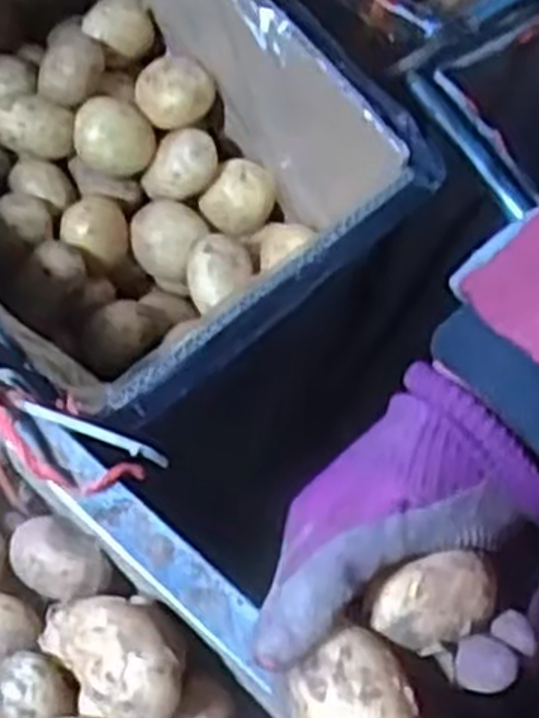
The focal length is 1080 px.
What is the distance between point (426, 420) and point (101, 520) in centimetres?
17.0

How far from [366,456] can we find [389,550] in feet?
0.125

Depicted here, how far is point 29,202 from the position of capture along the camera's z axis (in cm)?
69.3

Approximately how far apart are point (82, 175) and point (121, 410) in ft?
0.819

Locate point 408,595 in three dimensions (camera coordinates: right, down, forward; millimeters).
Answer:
(50, 86, 396)

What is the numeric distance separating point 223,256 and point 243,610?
284mm

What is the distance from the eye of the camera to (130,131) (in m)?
0.705

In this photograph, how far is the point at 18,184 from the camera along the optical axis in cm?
72.1

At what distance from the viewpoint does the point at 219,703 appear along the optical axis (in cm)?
48.0

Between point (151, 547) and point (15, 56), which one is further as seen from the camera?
point (15, 56)

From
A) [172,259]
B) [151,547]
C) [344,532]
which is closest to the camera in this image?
[344,532]

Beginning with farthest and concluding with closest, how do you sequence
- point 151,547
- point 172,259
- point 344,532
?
point 172,259, point 151,547, point 344,532

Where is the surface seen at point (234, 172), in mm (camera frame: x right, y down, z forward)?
(-25, -126, 737)

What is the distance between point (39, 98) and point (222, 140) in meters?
0.134

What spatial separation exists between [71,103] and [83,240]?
8.9cm

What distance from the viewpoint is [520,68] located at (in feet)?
2.964

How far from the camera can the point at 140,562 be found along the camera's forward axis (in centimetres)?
48.8

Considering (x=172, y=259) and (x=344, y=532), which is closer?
(x=344, y=532)

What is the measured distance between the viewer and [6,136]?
717 millimetres

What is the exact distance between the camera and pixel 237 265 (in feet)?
2.298

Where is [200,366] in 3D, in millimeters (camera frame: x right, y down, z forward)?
(-36, 4, 563)

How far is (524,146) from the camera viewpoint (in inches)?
41.05
